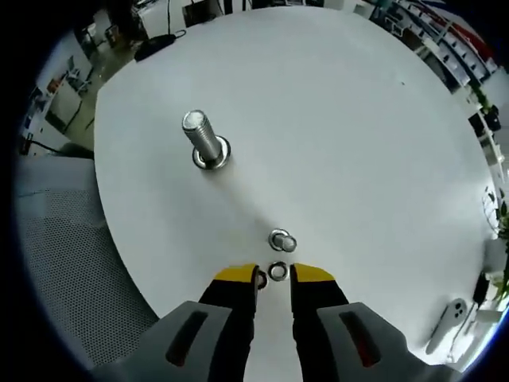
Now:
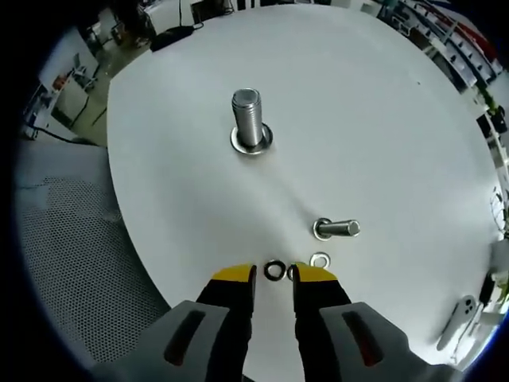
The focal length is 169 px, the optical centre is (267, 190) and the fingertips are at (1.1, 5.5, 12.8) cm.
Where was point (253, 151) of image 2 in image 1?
[213, 165]
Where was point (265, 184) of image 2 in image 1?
[227, 196]
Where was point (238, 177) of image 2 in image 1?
[202, 190]
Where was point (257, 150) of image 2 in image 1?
[216, 164]
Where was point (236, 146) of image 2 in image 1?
[198, 161]
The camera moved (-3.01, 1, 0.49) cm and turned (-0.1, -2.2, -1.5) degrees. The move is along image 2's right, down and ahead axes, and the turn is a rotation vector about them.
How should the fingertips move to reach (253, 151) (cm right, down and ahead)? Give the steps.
Match in image 1: (213, 165)
Lens distortion: too large to triangulate
Depth ≈ 14.0 cm
Right of the camera = (x - centre x) · depth / focal length = (253 - 267) · 14.0 / 169 = -1.2 cm
Down from the camera = (y - centre y) · depth / focal length = (151 - 190) · 14.0 / 169 = -3.2 cm
Offset = (right, down, depth) - fingertips = (-1.2, -3.2, 14.0) - (1.1, 5.5, 12.8) = (-2.3, -8.7, 1.2) cm
Is that point where the fingertips would close? no
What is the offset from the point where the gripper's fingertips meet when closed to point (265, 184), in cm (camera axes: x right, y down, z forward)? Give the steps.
Match in image 1: (227, 196)
Lens distortion: small
Without the rotation = (227, 196) rotated by (0.1, 2.2, 1.5) degrees = (234, 195)
Parallax in x = 234 - 265 = -31 px
Pixels from centre = 234 - 267 = -33 px
Depth = (focal length · move right - pixels from centre · move ahead) / parallax = (169 · (-3.01) - (-33) · 0.49) / (-31) = (-508.69 - (-16.17)) / (-31) = -492.52 / (-31) = 15.9 cm
Right of the camera = (x - centre x) · depth / focal length = (265 - 267) · 15.9 / 169 = -0.2 cm
Down from the camera = (y - centre y) · depth / focal length = (184 - 190) · 15.9 / 169 = -0.6 cm
Offset = (right, down, depth) - fingertips = (-0.2, -0.6, 15.9) - (1.1, 5.5, 12.8) = (-1.3, -6.1, 3.1) cm
Is that point where the fingertips would close? no
